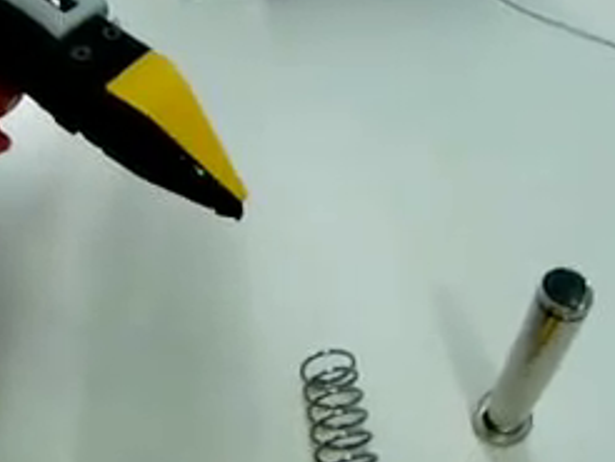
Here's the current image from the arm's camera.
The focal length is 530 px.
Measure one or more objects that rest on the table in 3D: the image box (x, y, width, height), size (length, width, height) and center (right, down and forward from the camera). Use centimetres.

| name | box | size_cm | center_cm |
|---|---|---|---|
| silver metal cylinder | [472, 267, 120, 178] | [1.6, 1.0, 5.8] | [5.0, 3.2, 10.9] |

